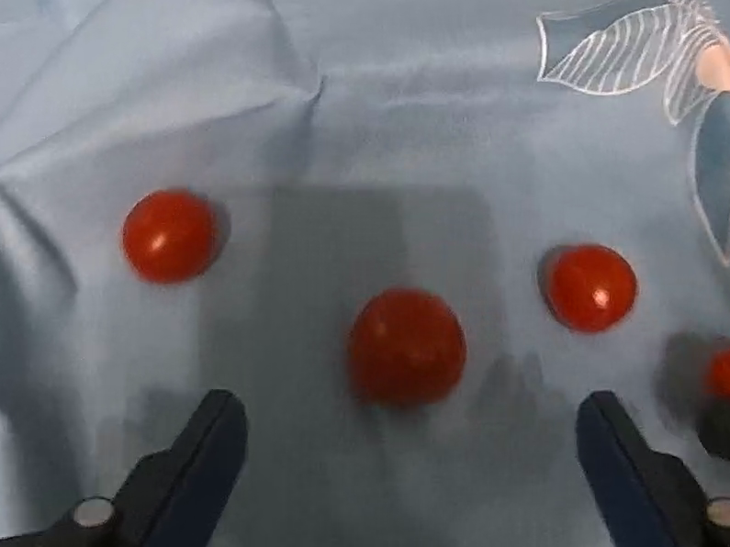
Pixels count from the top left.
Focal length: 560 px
### Would the dark red tomato at [406, 344] turn out narrow enough for fingers spreading to 50 mm?
Yes

### In the picture, does the path from the dark red tomato at [406, 344] to the blue floral cloth at [431, 42] go down or up?
Up

